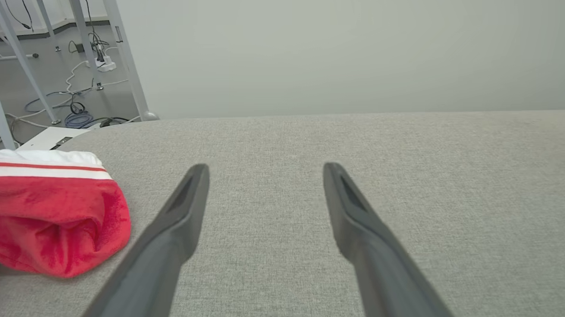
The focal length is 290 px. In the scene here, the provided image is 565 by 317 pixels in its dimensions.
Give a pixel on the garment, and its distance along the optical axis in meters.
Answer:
(11,222), 0.206 meters

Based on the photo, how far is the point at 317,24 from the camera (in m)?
0.587

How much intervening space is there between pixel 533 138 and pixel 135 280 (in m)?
0.494

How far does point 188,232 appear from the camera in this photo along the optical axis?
3.13 inches

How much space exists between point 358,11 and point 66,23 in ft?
8.801

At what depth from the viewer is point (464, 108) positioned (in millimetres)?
700

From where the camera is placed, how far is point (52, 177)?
0.694ft

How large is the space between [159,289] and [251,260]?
0.190 metres

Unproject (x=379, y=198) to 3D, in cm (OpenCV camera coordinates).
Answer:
(9.6, 4.0, 30.0)

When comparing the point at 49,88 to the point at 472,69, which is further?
the point at 49,88

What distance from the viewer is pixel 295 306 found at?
8.57 inches

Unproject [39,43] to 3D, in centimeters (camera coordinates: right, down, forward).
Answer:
(-186.7, -89.0, 200.4)

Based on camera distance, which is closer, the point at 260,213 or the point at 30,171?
the point at 30,171

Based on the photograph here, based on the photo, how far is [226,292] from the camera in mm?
223

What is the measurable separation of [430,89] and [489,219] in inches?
18.47

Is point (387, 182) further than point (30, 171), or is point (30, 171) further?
point (387, 182)

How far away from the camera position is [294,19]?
1.899 feet

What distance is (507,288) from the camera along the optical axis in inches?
9.05
